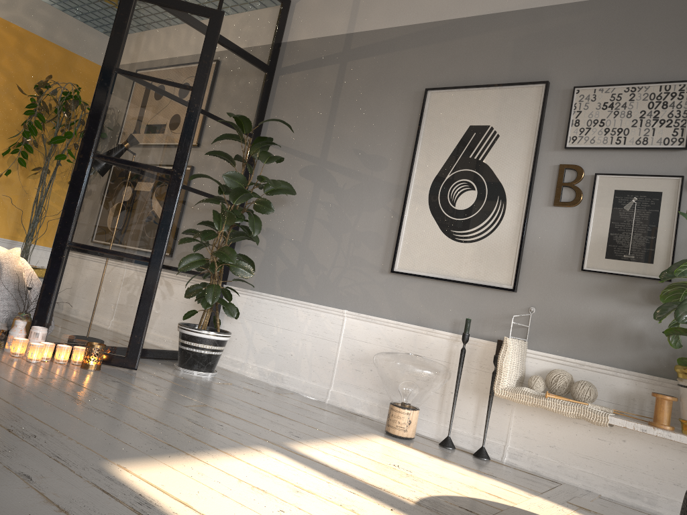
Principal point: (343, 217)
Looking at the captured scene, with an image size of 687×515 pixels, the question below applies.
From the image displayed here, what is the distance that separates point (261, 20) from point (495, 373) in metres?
3.21

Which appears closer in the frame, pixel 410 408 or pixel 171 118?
pixel 410 408

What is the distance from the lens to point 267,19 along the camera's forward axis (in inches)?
187

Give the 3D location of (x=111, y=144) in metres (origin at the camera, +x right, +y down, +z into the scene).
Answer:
(-1.42, -0.45, 3.65)

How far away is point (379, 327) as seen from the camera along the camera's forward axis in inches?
147

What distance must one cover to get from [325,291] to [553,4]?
2.31 metres

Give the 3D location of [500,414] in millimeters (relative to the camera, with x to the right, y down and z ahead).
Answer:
(842, 1059, 3175)

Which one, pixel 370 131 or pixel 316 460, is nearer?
pixel 316 460

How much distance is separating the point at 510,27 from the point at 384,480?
9.01ft

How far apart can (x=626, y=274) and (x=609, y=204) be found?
0.38 meters

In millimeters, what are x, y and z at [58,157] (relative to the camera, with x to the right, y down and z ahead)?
(-2523, -522, 5246)

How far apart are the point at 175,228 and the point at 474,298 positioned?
2131 mm

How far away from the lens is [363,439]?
116 inches

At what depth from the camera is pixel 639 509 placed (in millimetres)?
2685

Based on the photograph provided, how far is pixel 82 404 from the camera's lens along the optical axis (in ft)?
8.29

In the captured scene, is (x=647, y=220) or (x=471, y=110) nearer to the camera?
(x=647, y=220)

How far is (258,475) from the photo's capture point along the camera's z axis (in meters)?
2.06

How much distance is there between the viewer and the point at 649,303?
2.89m

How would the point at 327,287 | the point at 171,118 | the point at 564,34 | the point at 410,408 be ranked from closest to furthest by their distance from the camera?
the point at 410,408 → the point at 564,34 → the point at 171,118 → the point at 327,287

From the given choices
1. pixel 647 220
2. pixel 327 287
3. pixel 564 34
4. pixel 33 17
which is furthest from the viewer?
pixel 33 17

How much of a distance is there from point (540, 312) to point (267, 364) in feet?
6.41

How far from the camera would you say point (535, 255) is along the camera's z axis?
3.27 meters

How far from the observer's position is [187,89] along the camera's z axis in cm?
375
